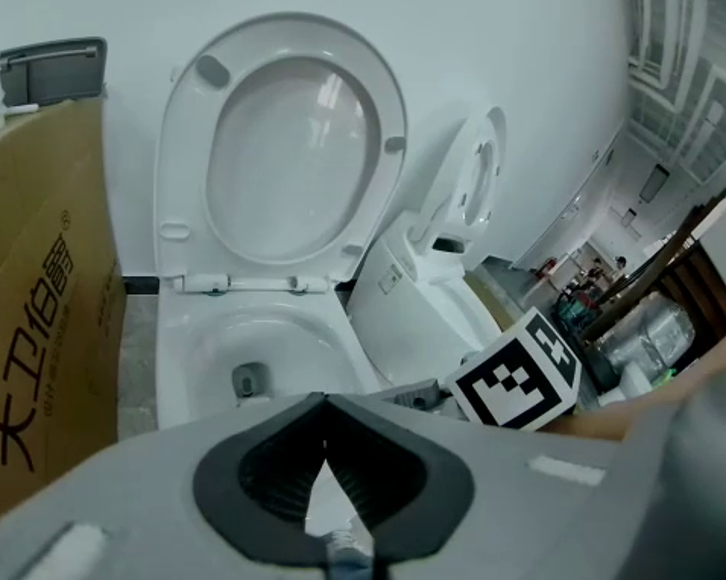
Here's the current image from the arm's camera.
Q1. Checking: how far is the point at 421,117 from my camera right now? Round it. Reply in plain English.
A1. The depth of the point at 421,117 is 61 centimeters.

Q2. Distance, the point at 380,213 to the point at 421,369? Round it. Reply in plain English.
A2. Measured point to point, the point at 380,213 and the point at 421,369 are 60 centimeters apart.

Q3. Between the point at 421,117 and the point at 193,327, how far is it? Round it. Reply in plain English.
A3. The distance separating the point at 193,327 and the point at 421,117 is roughly 81 centimeters.

Q4. Depth to the point at 193,327, please. Round it. Reply in plain English.
A4. From the viewpoint of this photo, the point at 193,327 is 29 centimeters away.

Q5. Where along the depth axis is the point at 380,213, counting from the camera? Round it. Reply in plain English.
A5. The point at 380,213 lies at roughly 40 centimeters from the camera.

Q6. The point at 421,369 vs the point at 254,418, which is nearer the lens? Reply in plain English.
A6. Measured from the camera, the closer of the point at 421,369 and the point at 254,418 is the point at 254,418.

